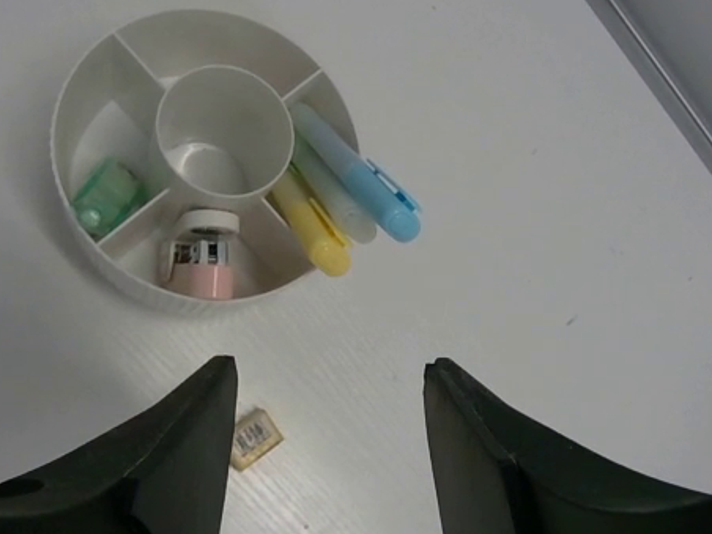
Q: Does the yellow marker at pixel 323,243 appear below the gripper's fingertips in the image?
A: No.
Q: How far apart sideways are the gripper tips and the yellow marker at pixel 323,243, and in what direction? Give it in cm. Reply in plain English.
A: In the left-right direction, the yellow marker at pixel 323,243 is displaced from the claw by 0.4 cm to the left.
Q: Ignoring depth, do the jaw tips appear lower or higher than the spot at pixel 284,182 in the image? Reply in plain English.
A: In the image, the jaw tips appear lower than the spot at pixel 284,182.
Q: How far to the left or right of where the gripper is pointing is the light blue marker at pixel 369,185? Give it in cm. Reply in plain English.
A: The side offset from the fingertips to the light blue marker at pixel 369,185 works out to 1.7 cm to the right.
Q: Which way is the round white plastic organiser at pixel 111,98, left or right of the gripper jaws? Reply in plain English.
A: Relative to the gripper, the round white plastic organiser at pixel 111,98 is on the left.
